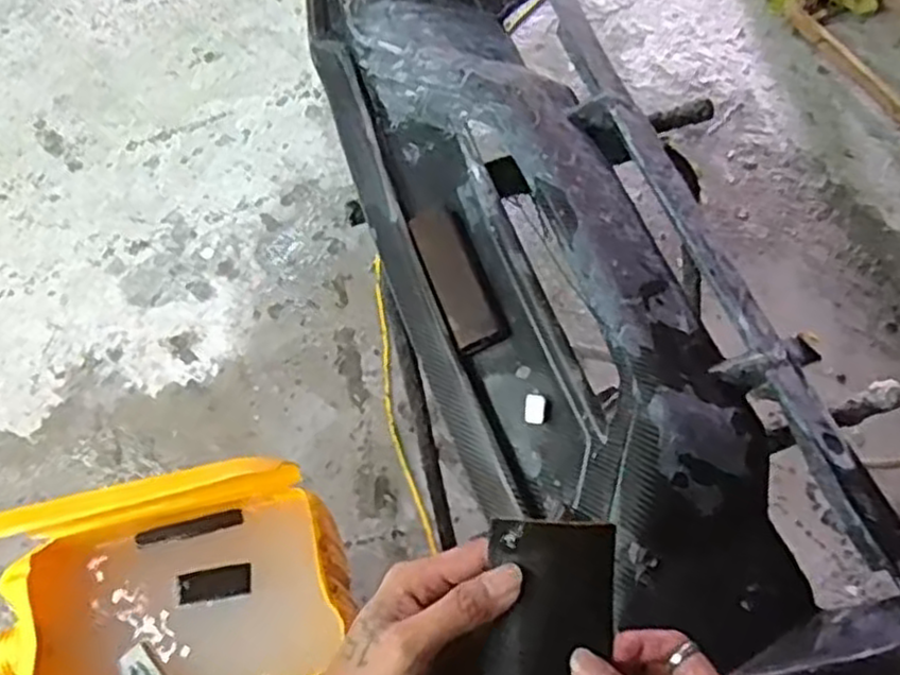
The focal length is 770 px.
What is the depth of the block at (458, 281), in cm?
74.0
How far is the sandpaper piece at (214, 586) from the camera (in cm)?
98.8
